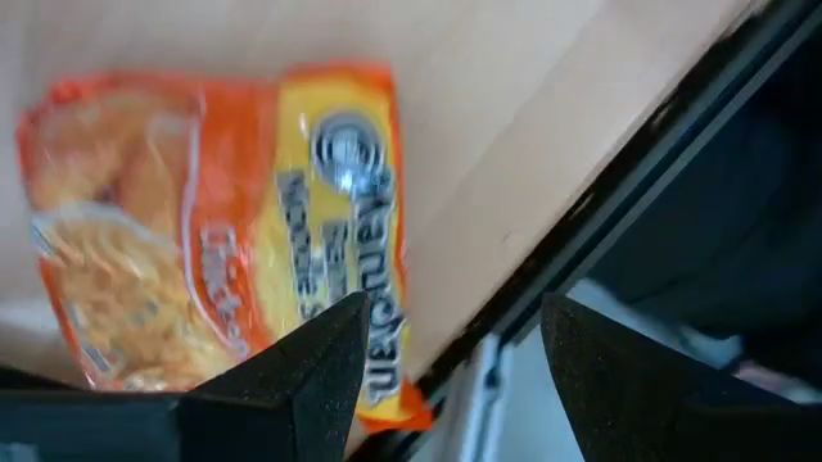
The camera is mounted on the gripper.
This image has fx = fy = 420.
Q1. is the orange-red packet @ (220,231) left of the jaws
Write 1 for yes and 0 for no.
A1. 1

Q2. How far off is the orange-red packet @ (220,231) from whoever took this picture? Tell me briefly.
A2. Maybe 10.9 centimetres.

